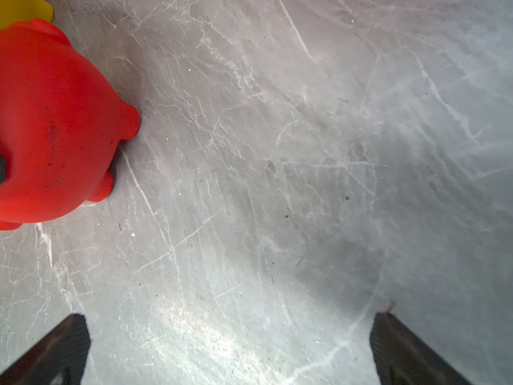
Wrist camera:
Query: Relative to the gripper's current aim, how far over and up or down is the red piggy bank located at x=19, y=100? Use a full sentence.
Result: For a straight-on approach to the red piggy bank located at x=19, y=100, shift the end effector 114 mm to the left and 47 mm up.
Query: What's the distance to the red piggy bank located at x=19, y=100 from the camera position? Use a full sentence.
Result: The depth at the red piggy bank located at x=19, y=100 is 155 mm.
